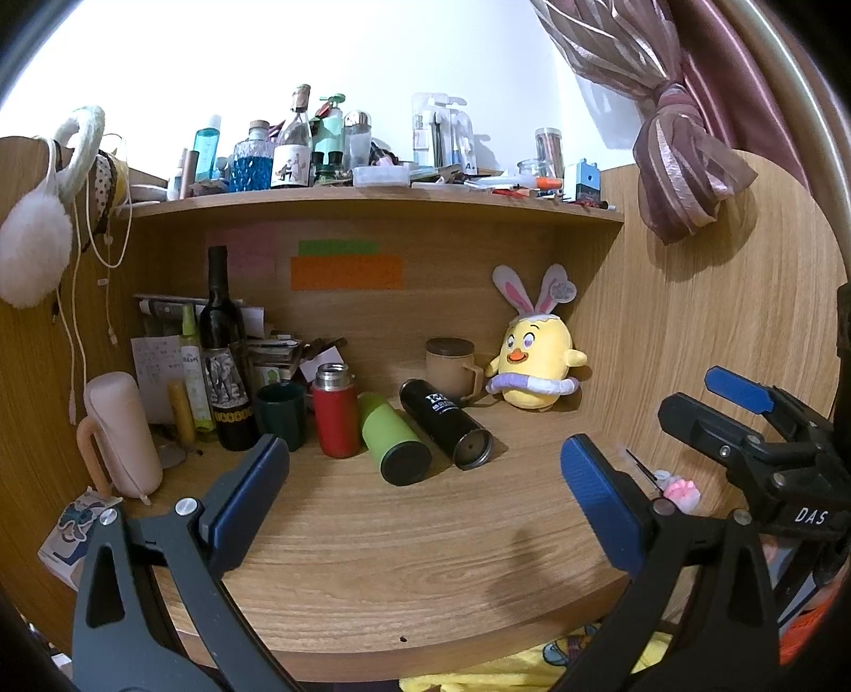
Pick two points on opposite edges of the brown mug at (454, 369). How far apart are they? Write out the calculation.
Real size ≈ 10.1 cm
Opposite edges: (426, 369), (482, 369)
Size in pixels = 482 − 426 = 56 px
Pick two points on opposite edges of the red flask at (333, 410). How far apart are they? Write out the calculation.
Real size ≈ 5.7 cm
Opposite edges: (315, 413), (357, 407)
Size in pixels = √((357 − 315)² + (413 − 407)²) = 42 px
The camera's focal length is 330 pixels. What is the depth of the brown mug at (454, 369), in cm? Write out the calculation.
Distance = focal length × real size ÷ size in pixels = 330 × 10.1 ÷ 56 = 59.5 cm
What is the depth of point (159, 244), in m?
0.416
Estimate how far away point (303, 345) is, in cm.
53.8
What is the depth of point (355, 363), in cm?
62.0
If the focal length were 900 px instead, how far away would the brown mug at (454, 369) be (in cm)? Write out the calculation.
Distance = focal length × real size ÷ size in pixels = 900 × 10.1 ÷ 56 = 162.3 cm
